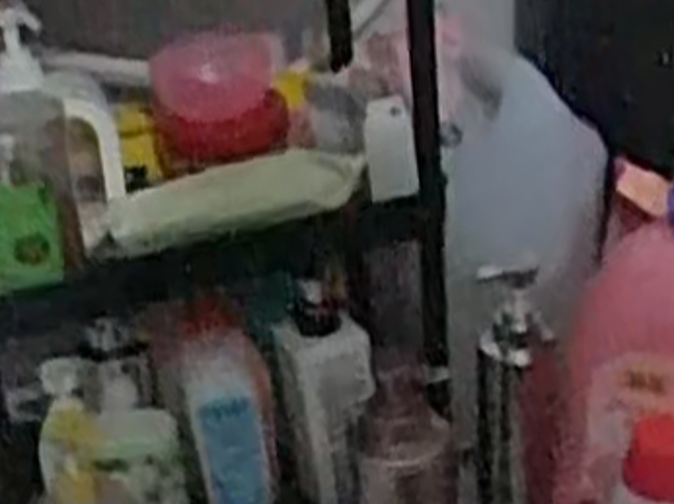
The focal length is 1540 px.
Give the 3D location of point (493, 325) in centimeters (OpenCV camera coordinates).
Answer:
(11.7, 5.6, 116.9)

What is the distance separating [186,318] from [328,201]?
133 mm

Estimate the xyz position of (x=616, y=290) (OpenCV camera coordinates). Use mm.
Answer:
(183, 26, 1038)

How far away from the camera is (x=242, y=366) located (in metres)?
1.148

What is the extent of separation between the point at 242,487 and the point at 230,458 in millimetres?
26

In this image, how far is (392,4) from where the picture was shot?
143.2cm

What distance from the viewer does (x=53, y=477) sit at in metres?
1.018

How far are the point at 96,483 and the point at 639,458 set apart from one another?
36.4 cm

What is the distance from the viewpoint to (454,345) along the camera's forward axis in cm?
115.7

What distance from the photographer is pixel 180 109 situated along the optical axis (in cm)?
122.0

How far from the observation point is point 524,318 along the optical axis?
1192 mm

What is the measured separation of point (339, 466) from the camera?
1.196 m

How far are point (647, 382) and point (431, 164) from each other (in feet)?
0.803

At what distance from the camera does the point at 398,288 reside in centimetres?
118.8

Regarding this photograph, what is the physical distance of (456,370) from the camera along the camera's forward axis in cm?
116.4

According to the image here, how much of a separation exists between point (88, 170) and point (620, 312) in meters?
0.436

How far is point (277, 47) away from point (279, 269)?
14.57 inches

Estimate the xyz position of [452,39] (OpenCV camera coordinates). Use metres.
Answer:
(0.096, -0.178, 1.322)
